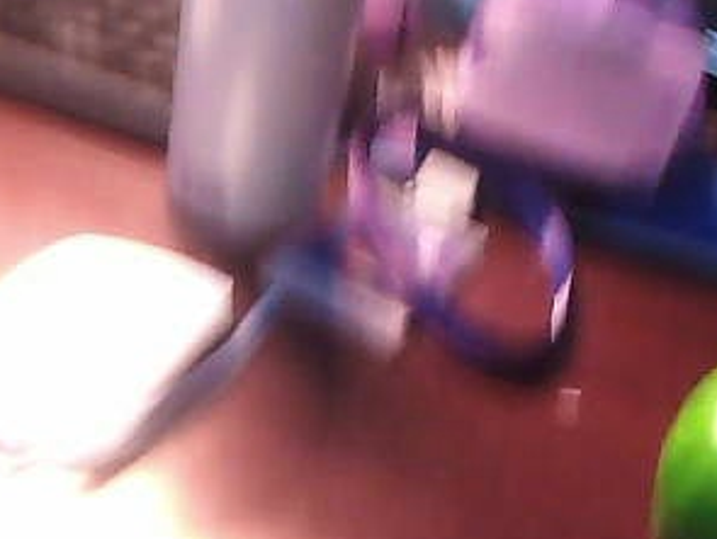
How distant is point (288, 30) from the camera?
0.399m

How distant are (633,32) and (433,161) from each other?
0.100m

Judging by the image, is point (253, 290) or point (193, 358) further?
point (253, 290)

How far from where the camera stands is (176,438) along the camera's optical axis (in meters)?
0.319

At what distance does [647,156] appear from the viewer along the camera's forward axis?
0.502m

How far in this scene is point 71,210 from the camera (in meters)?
0.427

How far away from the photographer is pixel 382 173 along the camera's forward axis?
1.659 feet

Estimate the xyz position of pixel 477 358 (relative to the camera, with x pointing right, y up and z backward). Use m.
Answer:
(0.042, -0.032, -0.392)

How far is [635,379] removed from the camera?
40.1cm

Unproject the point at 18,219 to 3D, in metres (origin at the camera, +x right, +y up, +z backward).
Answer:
(-0.126, 0.018, -0.412)

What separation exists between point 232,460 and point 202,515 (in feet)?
0.086

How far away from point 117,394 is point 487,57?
0.859 feet

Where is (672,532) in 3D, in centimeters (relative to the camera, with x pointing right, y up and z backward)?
(8.2, -6.9, -28.3)

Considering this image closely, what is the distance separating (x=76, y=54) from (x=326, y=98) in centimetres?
14.9

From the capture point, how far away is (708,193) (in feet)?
1.791

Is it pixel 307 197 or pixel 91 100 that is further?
pixel 91 100

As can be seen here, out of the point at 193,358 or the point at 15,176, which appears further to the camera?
the point at 15,176

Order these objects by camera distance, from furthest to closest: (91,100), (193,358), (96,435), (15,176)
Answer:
(91,100)
(15,176)
(193,358)
(96,435)

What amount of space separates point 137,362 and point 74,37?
0.247 m

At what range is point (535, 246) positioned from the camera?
0.481 m

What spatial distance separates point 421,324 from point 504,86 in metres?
0.149

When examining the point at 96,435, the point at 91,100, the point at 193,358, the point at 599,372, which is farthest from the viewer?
the point at 91,100

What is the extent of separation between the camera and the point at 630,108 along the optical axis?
1.625ft
